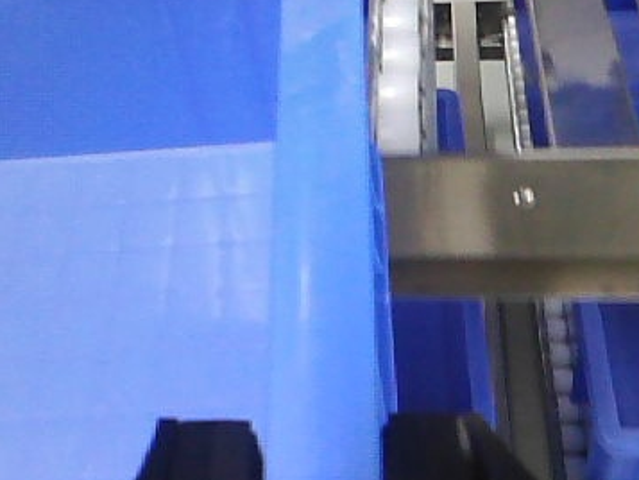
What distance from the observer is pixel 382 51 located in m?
0.52

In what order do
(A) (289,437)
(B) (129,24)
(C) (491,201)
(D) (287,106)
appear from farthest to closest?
1. (C) (491,201)
2. (B) (129,24)
3. (D) (287,106)
4. (A) (289,437)

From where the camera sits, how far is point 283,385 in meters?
0.11

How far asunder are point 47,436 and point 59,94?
112 mm

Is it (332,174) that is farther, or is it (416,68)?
(416,68)

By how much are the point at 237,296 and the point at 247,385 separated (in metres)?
0.04

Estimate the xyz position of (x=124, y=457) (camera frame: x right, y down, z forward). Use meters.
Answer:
(-0.064, 0.072, 0.290)

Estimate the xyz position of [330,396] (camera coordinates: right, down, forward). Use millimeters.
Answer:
(1, 19, 107)

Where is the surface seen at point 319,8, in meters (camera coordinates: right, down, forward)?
(0.000, -0.044, 0.167)

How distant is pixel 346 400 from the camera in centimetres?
10.8

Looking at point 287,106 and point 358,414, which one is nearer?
point 358,414

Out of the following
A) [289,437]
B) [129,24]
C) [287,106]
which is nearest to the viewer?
[289,437]

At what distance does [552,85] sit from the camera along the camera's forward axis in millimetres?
461

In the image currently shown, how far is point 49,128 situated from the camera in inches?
12.04

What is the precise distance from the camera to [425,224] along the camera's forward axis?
40.3 cm

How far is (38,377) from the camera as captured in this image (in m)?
0.30

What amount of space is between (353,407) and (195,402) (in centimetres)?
18.9

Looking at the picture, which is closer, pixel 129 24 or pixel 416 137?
pixel 129 24

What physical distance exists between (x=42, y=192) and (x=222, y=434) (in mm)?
250

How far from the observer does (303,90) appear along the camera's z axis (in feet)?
0.47

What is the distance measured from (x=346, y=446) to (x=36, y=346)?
8.81 inches

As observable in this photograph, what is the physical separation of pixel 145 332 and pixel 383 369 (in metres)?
0.20

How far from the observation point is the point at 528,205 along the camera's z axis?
1.316 ft
